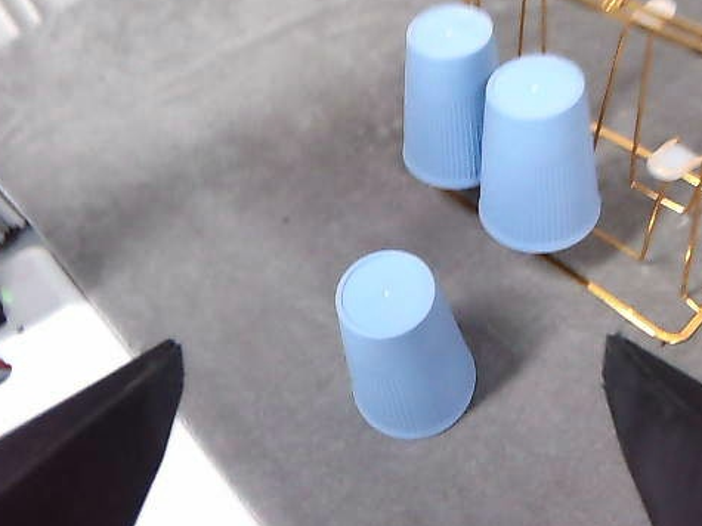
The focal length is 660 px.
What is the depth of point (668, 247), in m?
0.475
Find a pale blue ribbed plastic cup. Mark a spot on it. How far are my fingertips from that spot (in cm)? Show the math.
Where the fingertips would meet: pixel (398, 360), depth: about 12.3 cm
Pale blue ribbed plastic cup: pixel (413, 373), depth: about 36.7 cm
Ahead = object depth - fingertip depth = 36.7 - 12.3 = 24.4 cm
Right of the fingertips: about 1.0 cm
Down from the fingertips: about 6.6 cm
Total distance = sqrt(ahead^2 + right^2 + down^2) = sqrt(24.4^2 + 1.0^2 + 6.6^2) = 25.3 cm
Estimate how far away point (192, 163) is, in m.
0.615
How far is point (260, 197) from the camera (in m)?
0.573
